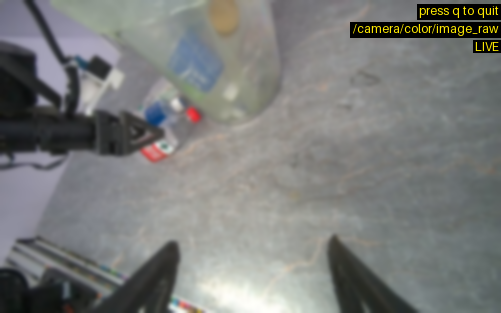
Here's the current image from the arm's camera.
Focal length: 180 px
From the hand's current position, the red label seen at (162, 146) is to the left.
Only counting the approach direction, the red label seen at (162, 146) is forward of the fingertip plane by thirty-one centimetres.
